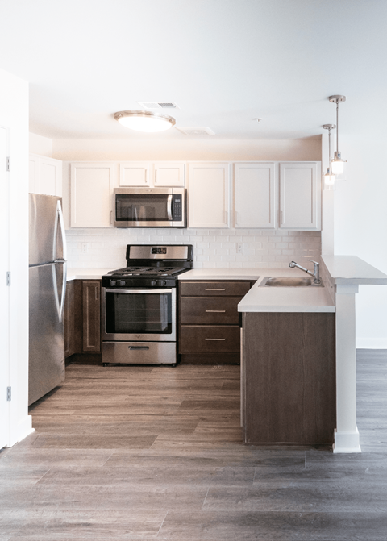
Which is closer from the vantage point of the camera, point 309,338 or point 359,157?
point 309,338

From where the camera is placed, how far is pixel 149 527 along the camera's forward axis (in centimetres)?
219

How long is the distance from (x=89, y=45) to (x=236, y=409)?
2596mm

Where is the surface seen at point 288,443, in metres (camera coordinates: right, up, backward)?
(0.57, -1.04, -3.07)

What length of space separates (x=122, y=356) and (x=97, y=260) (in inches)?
53.2

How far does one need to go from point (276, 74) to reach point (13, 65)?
1.63 meters

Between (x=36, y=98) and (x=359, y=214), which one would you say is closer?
(x=36, y=98)

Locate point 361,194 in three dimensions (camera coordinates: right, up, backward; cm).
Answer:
(186, 84, -565)

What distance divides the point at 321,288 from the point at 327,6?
84.0 inches

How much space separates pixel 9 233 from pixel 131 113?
1.72 metres

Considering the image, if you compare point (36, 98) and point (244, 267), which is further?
point (244, 267)

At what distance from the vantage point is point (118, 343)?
512 cm

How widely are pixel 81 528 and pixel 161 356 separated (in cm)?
292

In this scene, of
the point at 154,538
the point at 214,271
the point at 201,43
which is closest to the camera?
the point at 154,538

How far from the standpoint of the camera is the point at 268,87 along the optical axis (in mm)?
3561

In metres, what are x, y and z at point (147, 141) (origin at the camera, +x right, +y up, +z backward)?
(-0.52, 1.46, -5.76)

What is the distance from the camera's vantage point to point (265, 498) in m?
2.43

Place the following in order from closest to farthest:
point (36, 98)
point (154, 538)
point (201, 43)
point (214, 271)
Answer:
point (154, 538) < point (201, 43) < point (36, 98) < point (214, 271)

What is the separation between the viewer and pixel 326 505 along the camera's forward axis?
7.72 ft

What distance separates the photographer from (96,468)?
9.12 feet

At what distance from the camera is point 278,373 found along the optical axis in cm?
308

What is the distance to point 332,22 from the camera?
246 cm

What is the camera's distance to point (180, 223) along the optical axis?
5488mm
